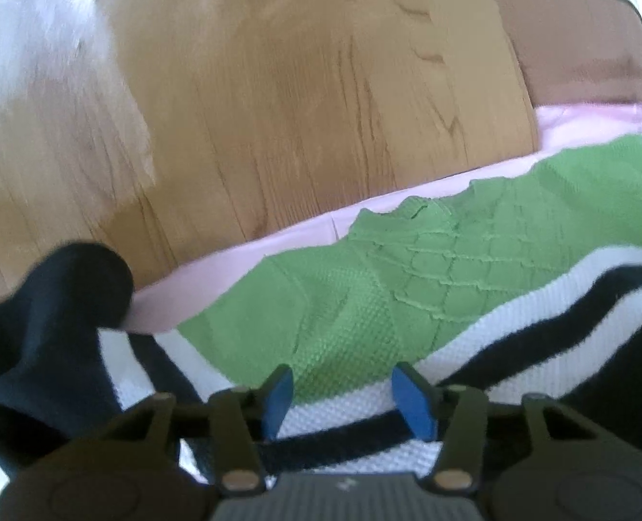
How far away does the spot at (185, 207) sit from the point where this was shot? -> Its depth is about 37.9 cm.
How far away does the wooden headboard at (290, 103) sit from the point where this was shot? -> Its depth is about 34.2 cm.
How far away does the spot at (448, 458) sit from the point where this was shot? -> Its depth is about 6.1 cm.
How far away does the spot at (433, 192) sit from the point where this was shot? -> Its depth is about 34.4 cm.
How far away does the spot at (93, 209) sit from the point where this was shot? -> Its depth is about 36.2 cm.
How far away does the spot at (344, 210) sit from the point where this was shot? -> Its depth is about 38.1 cm.
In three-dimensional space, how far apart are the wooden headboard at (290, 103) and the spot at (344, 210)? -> About 12.8 cm apart.
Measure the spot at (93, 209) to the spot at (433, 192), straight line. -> Looks like 38.4 cm.
